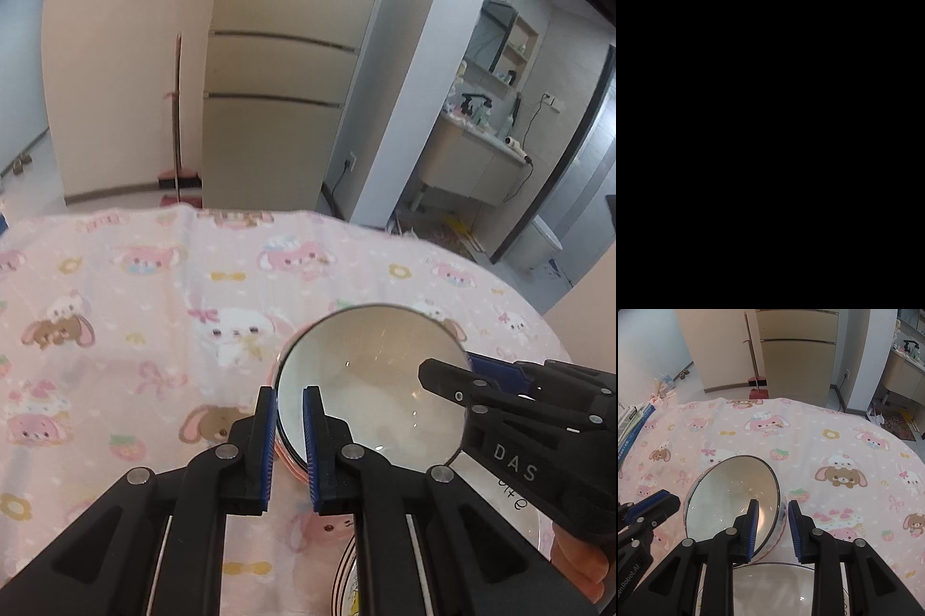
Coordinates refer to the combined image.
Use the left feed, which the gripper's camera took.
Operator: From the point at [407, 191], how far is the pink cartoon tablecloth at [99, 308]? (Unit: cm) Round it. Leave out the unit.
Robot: 209
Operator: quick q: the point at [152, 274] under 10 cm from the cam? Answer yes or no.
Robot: no
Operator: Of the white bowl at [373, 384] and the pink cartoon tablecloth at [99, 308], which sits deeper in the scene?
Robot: pink cartoon tablecloth
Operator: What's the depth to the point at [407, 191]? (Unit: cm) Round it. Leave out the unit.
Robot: 191
